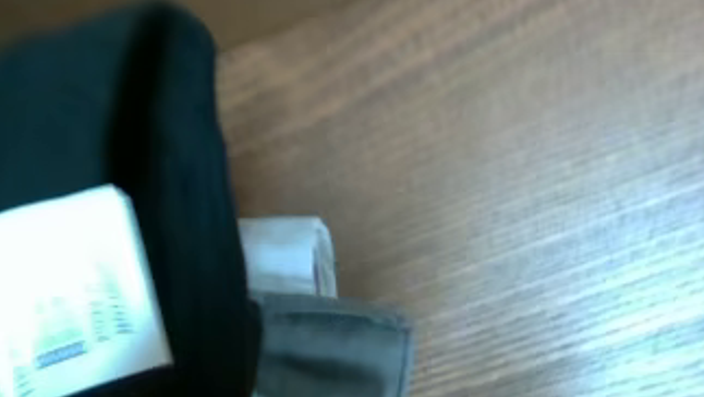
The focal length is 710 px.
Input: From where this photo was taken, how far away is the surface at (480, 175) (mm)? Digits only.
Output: 280
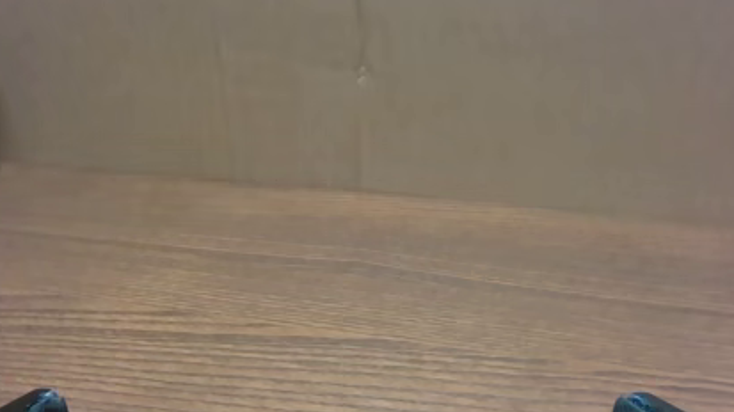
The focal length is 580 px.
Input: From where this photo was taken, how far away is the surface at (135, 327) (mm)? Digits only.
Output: 415
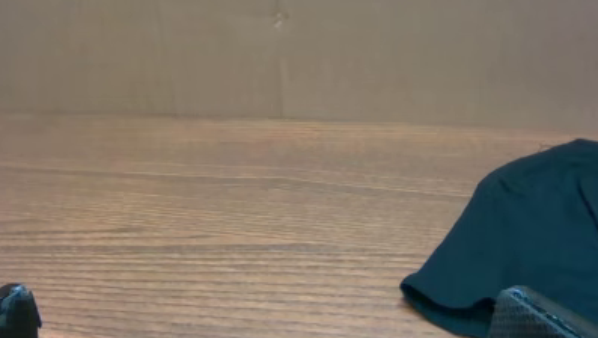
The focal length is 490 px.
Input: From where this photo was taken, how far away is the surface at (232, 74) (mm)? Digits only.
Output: 622
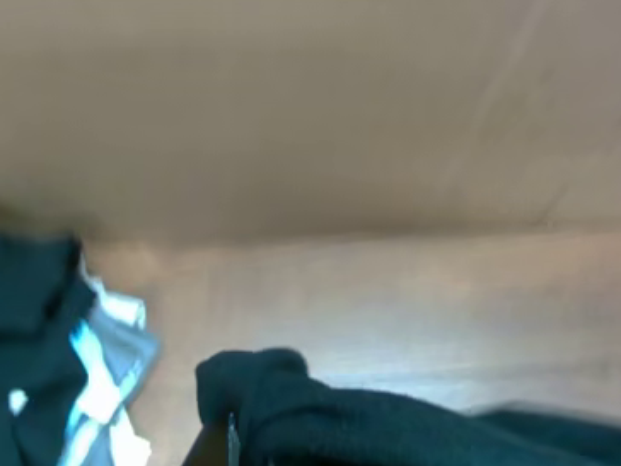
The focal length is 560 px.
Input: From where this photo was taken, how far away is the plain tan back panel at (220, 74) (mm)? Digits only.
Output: 391
